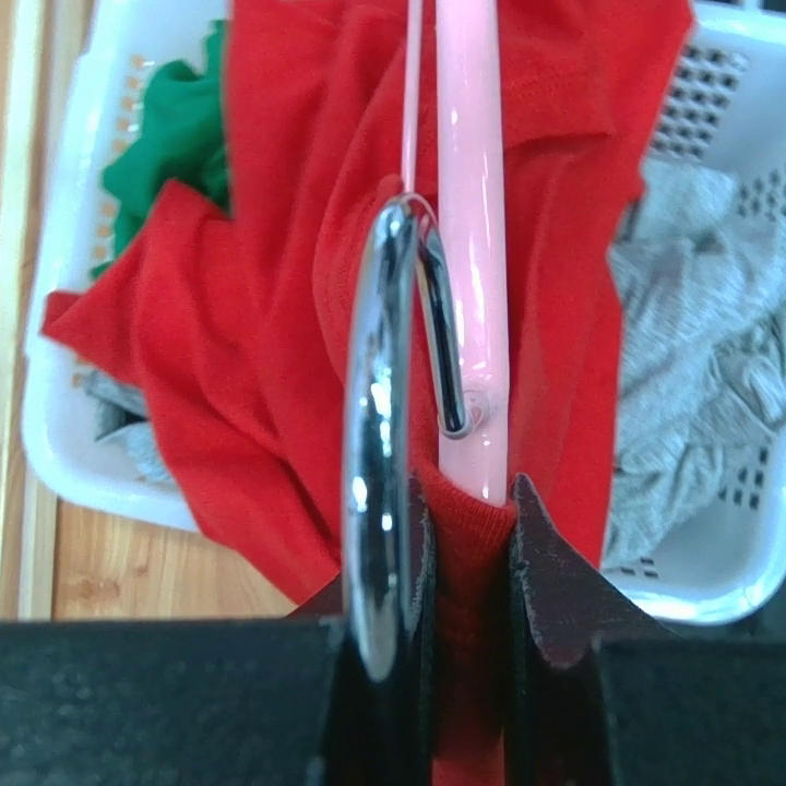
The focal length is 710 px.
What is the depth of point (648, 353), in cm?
29.0
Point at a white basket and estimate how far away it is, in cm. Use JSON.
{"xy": [764, 118], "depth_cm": 33.9}
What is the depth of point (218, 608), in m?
0.418
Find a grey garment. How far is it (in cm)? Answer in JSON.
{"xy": [706, 263], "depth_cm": 29.6}
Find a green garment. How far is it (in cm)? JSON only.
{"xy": [178, 149], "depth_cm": 30.9}
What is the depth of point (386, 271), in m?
0.069
